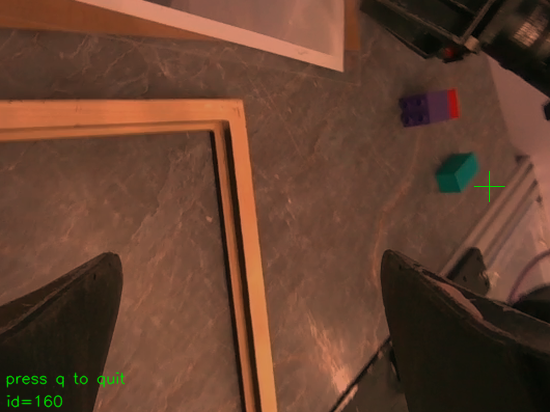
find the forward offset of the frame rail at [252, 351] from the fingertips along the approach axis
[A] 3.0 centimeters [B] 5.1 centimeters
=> [B] 5.1 centimeters
